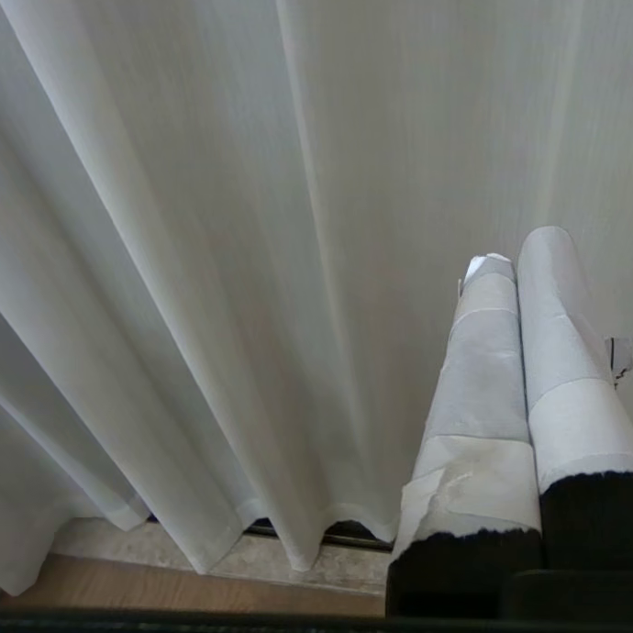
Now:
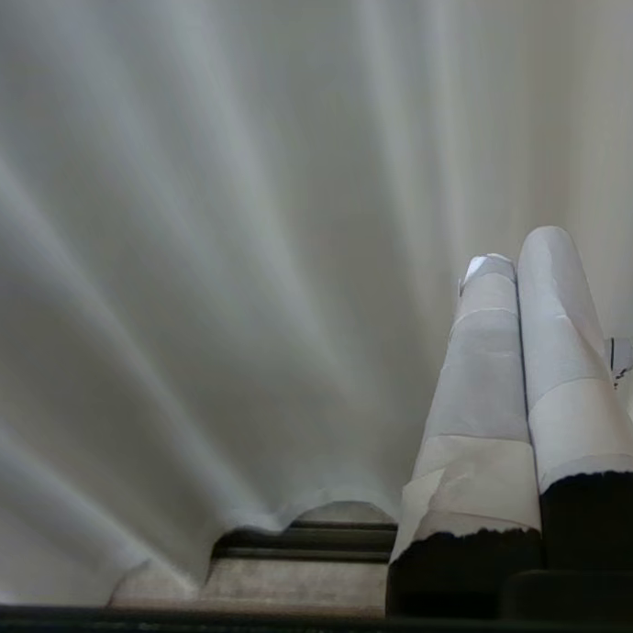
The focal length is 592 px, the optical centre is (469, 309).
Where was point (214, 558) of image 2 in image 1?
[321, 543]
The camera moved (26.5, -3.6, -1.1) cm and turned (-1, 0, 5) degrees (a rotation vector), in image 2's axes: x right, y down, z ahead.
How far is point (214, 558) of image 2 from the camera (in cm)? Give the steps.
In image 1: (321, 543)
Lens distortion: small
With the camera's turn undone = (321, 543) rotated by (1, 0, -5) degrees = (342, 543)
Disparity in x = 342 − 214 = 128 px
Pixels from centre = 342 − 469 = -127 px
Depth = (focal length × move right − pixels from centre × move ahead) ÷ disparity = (592 × 26.5 − (-127) × (-1.1)) ÷ 128 = (15688 − 139.7) ÷ 128 = 15548.3 ÷ 128 = 121.5 cm
